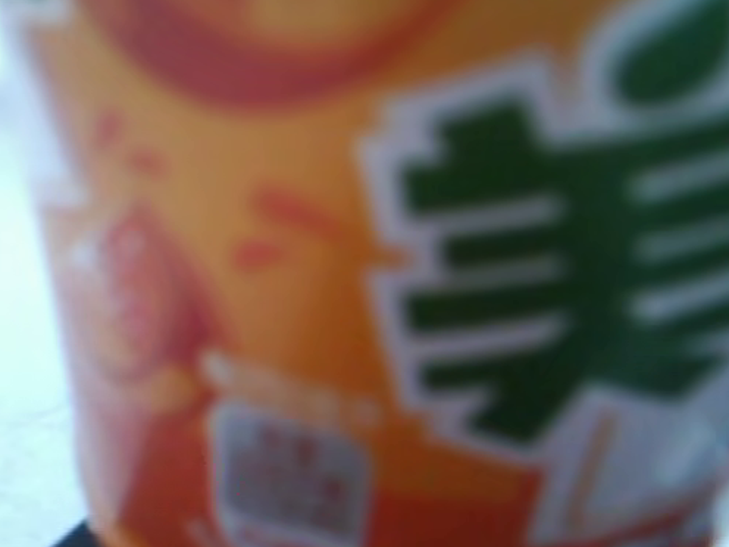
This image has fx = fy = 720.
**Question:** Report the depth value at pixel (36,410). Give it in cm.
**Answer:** 20.9 centimetres

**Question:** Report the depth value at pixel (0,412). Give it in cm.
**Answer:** 20.7 centimetres

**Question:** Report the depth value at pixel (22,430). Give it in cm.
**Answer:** 20.2 centimetres

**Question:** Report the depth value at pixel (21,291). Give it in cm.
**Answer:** 25.5 centimetres

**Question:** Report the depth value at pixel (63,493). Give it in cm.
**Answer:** 18.5 centimetres

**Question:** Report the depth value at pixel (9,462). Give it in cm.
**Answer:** 19.3 centimetres

